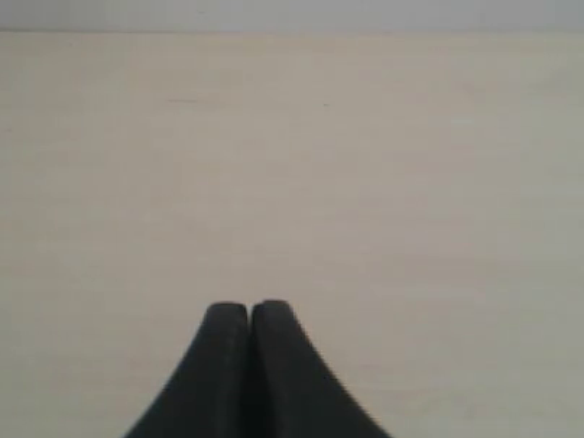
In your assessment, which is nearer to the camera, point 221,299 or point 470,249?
point 221,299

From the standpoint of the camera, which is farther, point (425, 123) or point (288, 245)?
point (425, 123)

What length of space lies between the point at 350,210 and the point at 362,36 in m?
0.280

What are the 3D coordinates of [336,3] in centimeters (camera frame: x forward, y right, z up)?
(66.3, 4.2, 20.3)

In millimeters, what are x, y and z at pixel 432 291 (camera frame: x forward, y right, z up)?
(398, 76, -38)

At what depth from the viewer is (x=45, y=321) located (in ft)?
1.199

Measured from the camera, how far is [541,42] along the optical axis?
26.74 inches

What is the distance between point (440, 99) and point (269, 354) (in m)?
0.511

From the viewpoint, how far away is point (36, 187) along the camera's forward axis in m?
0.459

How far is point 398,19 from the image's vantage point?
677 millimetres

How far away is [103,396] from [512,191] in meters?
0.289

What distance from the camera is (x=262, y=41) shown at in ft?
2.174

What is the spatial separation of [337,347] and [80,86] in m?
0.339

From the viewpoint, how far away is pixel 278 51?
646 mm

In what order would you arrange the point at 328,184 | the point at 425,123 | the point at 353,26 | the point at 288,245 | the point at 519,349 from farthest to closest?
the point at 353,26, the point at 425,123, the point at 328,184, the point at 288,245, the point at 519,349

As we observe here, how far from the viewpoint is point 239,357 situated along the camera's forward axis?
0.322ft

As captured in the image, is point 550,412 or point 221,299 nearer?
point 550,412

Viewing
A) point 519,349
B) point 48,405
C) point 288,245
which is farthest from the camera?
point 288,245

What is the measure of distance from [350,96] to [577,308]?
10.09 inches

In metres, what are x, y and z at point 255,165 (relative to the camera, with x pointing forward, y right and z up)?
(0.491, -0.025, 0.037)

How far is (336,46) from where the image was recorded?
0.656 metres

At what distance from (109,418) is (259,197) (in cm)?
18.4

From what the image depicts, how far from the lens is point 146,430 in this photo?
0.081m
